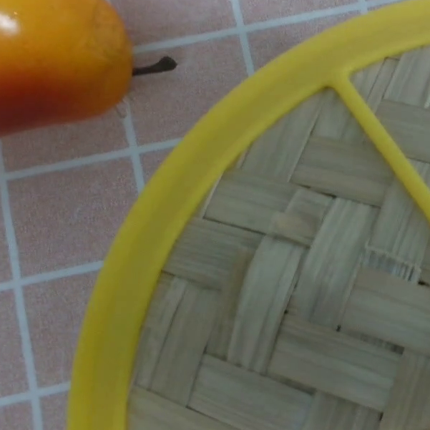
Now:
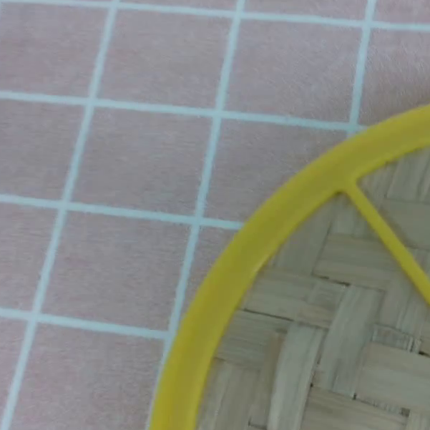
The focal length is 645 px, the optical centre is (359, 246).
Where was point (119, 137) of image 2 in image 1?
out of view
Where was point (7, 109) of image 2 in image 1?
out of view
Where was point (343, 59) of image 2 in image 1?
out of view
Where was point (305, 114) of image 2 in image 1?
out of view
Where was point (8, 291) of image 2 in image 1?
out of view
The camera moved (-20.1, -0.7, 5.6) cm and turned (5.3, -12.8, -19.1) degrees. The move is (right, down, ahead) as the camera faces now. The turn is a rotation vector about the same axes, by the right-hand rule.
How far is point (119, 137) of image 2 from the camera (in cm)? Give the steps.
In image 1: out of view, so can't triangulate
Depth by eye ≈ 25.0 cm
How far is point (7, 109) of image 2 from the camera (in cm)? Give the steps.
In image 1: out of view, so can't triangulate
Depth by eye ≈ 26.1 cm
